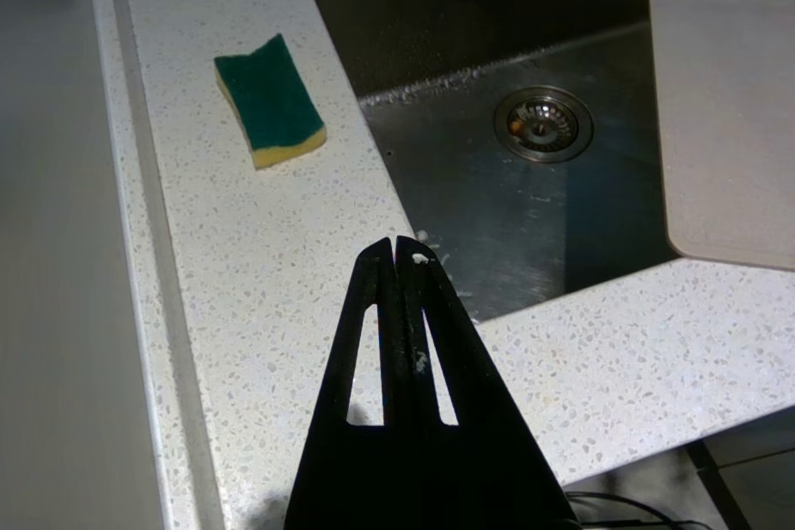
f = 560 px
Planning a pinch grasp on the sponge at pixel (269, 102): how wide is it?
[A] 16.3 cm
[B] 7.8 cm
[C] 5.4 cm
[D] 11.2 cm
[C] 5.4 cm

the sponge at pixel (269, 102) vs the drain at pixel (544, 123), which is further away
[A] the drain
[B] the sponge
[A] the drain

